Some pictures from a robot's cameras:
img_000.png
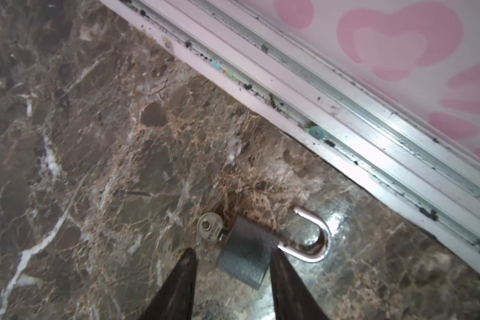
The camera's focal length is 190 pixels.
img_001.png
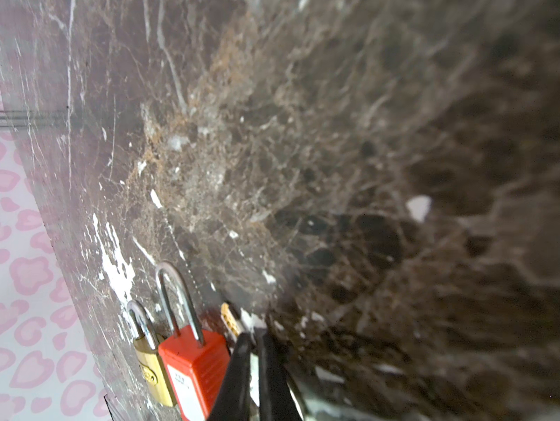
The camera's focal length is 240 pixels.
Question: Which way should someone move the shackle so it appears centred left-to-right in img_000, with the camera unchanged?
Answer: left

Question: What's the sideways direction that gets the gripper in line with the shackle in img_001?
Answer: left

